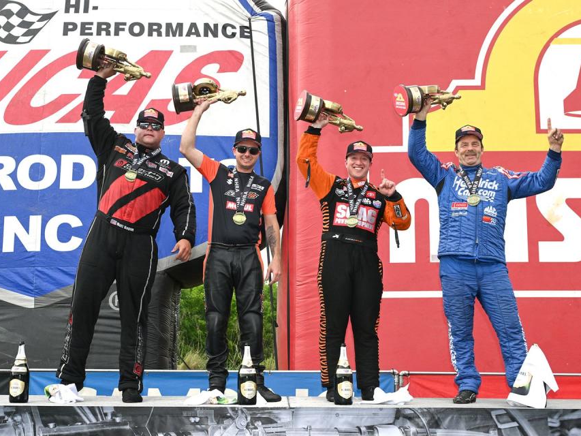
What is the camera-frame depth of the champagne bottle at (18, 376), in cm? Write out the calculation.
Opposite edges: (19, 342), (19, 403)
Real span parallel to the image plane ≈ 30.8 cm
Span in the image = 403 - 342 = 61 px
Focal length ≈ 1390 px
Depth = focal length * real span / span in the image = 1390 * 30.8 / 61 = 701.8 cm
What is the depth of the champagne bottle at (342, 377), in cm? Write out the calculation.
Opposite edges: (343, 343), (343, 405)
Real span parallel to the image plane ≈ 31.4 cm
Span in the image = 405 - 343 = 62 px
Depth = focal length * real span / span in the image = 1390 * 31.4 / 62 = 704.0 cm
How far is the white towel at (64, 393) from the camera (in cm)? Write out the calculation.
Opposite edges: (45, 394), (79, 393)
Real span parallel to the image plane ≈ 17.4 cm
Span in the image = sqrt((79 - 45)^2 + (394 - 393)^2) = 34 px
Depth = focal length * real span / span in the image = 1390 * 17.4 / 34 = 711.4 cm
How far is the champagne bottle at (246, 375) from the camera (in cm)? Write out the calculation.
Opposite edges: (248, 345), (247, 405)
Real span parallel to the image plane ≈ 30.0 cm
Span in the image = sqrt((248 - 247)^2 + (405 - 345)^2) = 60 px
Depth = focal length * real span / span in the image = 1390 * 30.0 / 60 = 695.0 cm
